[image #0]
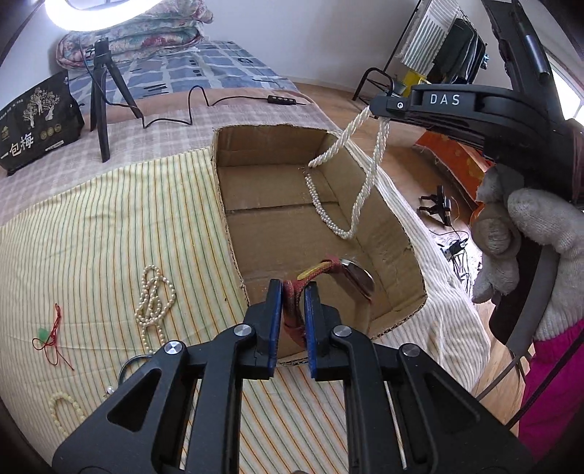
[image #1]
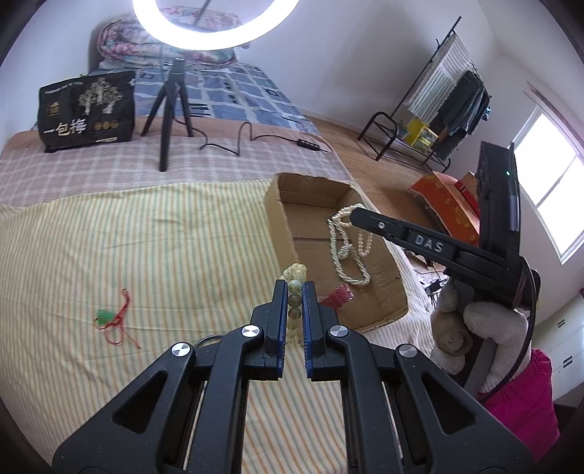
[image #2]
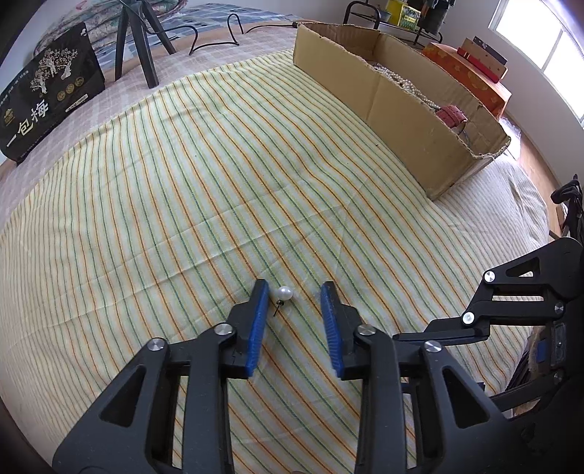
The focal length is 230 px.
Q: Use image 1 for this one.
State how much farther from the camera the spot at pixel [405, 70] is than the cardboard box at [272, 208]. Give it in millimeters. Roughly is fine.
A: around 1215 millimeters
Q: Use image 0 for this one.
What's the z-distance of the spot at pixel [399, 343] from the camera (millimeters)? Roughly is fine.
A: around 211 millimeters
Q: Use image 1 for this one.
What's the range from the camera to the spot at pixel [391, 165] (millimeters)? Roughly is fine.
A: around 1876 millimeters
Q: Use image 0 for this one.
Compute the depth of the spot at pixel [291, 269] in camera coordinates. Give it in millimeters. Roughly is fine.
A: around 227 millimeters
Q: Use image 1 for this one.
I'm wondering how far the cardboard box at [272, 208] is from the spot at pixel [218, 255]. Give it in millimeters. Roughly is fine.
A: around 107 millimeters
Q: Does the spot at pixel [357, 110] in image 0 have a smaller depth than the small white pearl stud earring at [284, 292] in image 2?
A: no
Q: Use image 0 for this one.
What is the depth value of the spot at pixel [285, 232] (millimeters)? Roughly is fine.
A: around 251 millimeters
